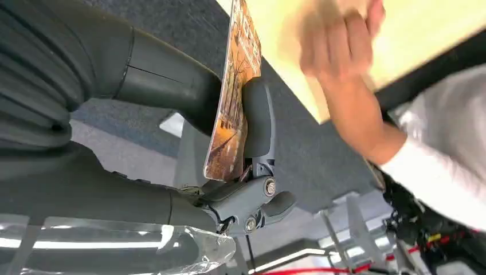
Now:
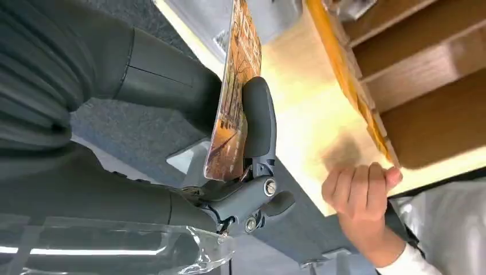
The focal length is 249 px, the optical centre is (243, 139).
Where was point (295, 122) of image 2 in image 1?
out of view
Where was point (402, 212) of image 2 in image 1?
[402, 123]
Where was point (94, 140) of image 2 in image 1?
[80, 116]
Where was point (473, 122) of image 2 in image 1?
out of view
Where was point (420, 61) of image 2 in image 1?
out of view
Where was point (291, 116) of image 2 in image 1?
out of view
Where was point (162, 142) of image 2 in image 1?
[150, 108]
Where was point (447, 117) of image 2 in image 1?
out of view
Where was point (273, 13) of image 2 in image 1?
out of view
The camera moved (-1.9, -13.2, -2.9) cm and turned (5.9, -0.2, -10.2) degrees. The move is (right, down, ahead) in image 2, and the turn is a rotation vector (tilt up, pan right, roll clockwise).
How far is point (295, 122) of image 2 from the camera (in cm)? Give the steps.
Same point in image 1: out of view, so can't triangulate
Estimated depth ≈ 34.1 cm
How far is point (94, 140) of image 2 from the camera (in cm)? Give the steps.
Same point in image 1: (80, 116)
Lens distortion: small
With the camera's turn undone = (80, 116) rotated by (-5.9, 0.2, 10.2) degrees = (87, 114)
Parallax in y = 114 − 140 = -26 px
Pixels from centre = 114 − 139 = -25 px
Depth = (focal length × move down − pixels from centre × move ahead) / parallax = (249 × (-13.2) − (-25) × (-2.9)) / (-26) = (-3286.8 − 72.5) / (-26) = -3359.3 / (-26) = 129.2 cm
